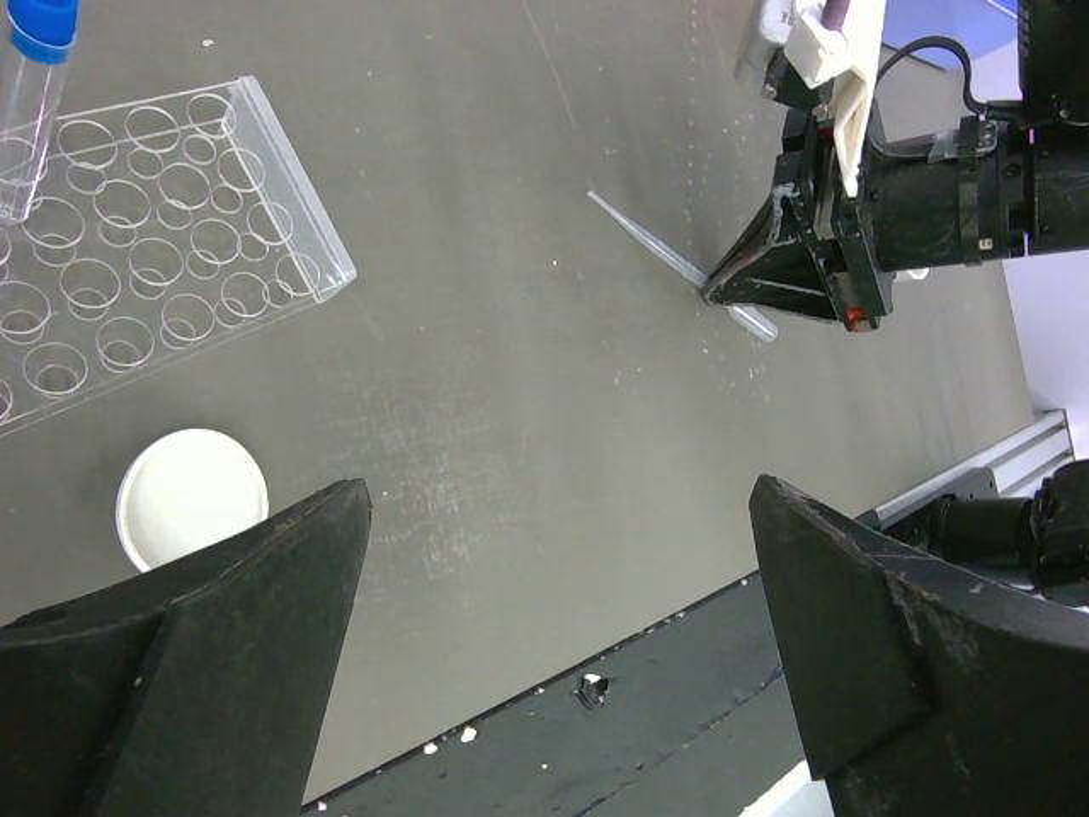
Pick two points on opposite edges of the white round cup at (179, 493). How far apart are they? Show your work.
Actual size ≈ 4.8 cm
Edge pixels: (116, 520), (256, 461)
Size in pixels = sqrt((256 - 116)^2 + (520 - 461)^2) = 152 px
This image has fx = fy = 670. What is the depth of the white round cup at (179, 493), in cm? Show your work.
Distance from the camera = focal length * actual size / size in pixels = 670 * 4.8 / 152 = 21.2 cm
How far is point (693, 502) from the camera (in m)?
0.370
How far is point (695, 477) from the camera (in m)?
0.372
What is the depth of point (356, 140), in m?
0.279
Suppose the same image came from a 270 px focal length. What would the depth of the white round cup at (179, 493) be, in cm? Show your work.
Distance from the camera = focal length * actual size / size in pixels = 270 * 4.8 / 152 = 8.5 cm
